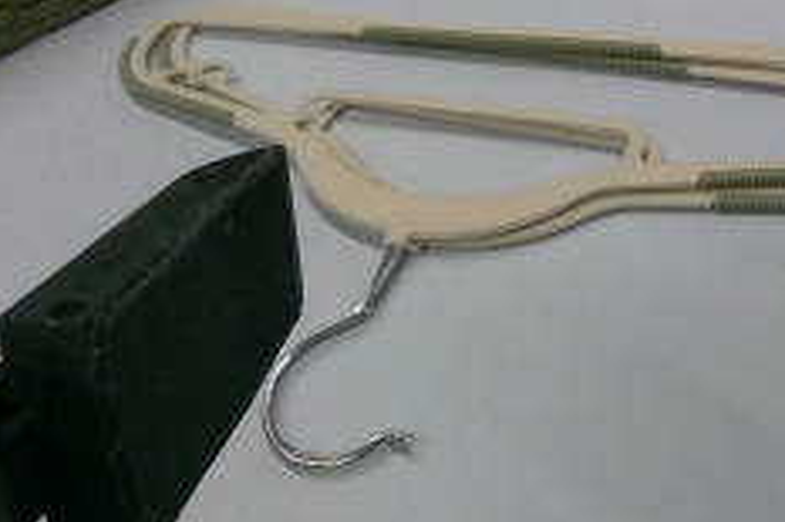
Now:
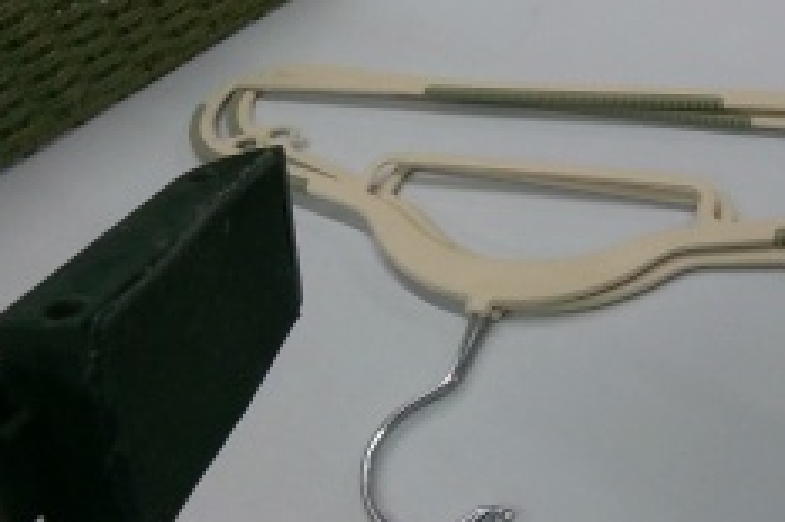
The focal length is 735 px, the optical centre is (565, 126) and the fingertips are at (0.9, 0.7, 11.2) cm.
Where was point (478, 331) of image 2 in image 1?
[394, 263]
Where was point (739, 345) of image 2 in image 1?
[655, 283]
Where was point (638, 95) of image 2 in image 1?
[576, 41]
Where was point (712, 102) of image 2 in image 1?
[650, 51]
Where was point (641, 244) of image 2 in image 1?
[565, 183]
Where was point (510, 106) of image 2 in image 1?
[448, 48]
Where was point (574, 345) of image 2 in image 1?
[490, 279]
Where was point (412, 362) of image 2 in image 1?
[324, 292]
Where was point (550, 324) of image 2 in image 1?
[469, 259]
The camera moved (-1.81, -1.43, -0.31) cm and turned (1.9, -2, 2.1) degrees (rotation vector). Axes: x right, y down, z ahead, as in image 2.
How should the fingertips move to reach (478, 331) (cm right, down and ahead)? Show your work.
In image 1: (394, 263)
Lens distortion: small
Without the rotation = (394, 263) rotated by (-1.9, 2, -2.1) degrees = (425, 293)
Disparity in x = 425 - 478 = -53 px
Pixels from centre = 425 - 565 = -140 px
Depth = (focal length * move right - pixels from centre * move ahead) / disparity = (735 * (-1.81) - (-140) * (-0.31)) / (-53) = (-1330.35 - 43.4) / (-53) = -1373.75 / (-53) = 25.9 cm
Right of the camera = (x - centre x) * depth / focal length = (478 - 565) * 25.9 / 735 = -3.1 cm
Down from the camera = (y - centre y) * depth / focal length = (331 - 126) * 25.9 / 735 = 7.2 cm
Offset = (right, down, depth) - fingertips = (-3.1, 7.2, 25.9) - (0.9, 0.7, 11.2) = (-4.0, 6.5, 14.7) cm
Would the fingertips close on that exact spot? no
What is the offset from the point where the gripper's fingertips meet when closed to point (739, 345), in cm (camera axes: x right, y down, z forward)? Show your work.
In image 1: (655, 283)
Lens distortion: small
Without the rotation = (655, 283) rotated by (-1.9, 2, -2.1) degrees = (688, 306)
Disparity in x = 688 - 739 = -51 px
Pixels from centre = 688 - 565 = 123 px
Depth = (focal length * move right - pixels from centre * move ahead) / disparity = (735 * (-1.81) - 123 * (-0.31)) / (-51) = (-1330.35 - (-38.13)) / (-51) = -1292.22 / (-51) = 25.3 cm
Right of the camera = (x - centre x) * depth / focal length = (739 - 565) * 25.3 / 735 = 6.0 cm
Down from the camera = (y - centre y) * depth / focal length = (345 - 126) * 25.3 / 735 = 7.5 cm
Offset = (right, down, depth) - fingertips = (6.0, 7.5, 25.3) - (0.9, 0.7, 11.2) = (5.1, 6.8, 14.1) cm
Would the fingertips close on that exact spot? no
